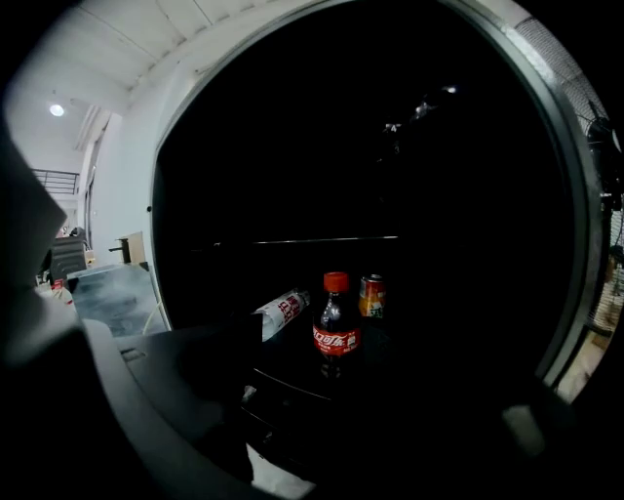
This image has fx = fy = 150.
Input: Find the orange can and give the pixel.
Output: x=370, y=294
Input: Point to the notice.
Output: I'd need a view that shows the notice, and this one doesn't.
